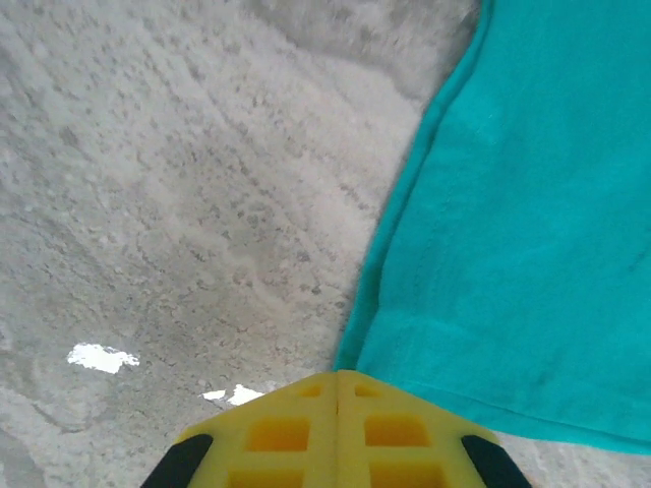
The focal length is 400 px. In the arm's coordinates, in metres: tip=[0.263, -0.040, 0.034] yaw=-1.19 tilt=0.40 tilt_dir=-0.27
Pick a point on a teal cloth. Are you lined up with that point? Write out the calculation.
Teal cloth: at (502, 305)
Where the gripper would land: (316, 356)
Error right in the image ≈ 0.060 m
Error up in the image ≈ 0.012 m
Image right, in the arm's axes = (cos(yaw), sin(yaw)) = (cos(-1.19), sin(-1.19)) = (0.372, -0.928)
Image up, in the arm's axes = (-sin(yaw), cos(yaw)) = (0.928, 0.372)
Move = error right · image right + error up · image up = 0.060 · (0.372, -0.928) + 0.012 · (0.928, 0.372) = (0.033, -0.051) m
Target = tip + move = (0.263, -0.040) + (0.033, -0.051) = (0.296, -0.091) m
Length of the move = √(0.033² + (-0.051)²) = 0.061 m
Lined up (within 0.02 m)? 0.061 ≥ 0.02, so no
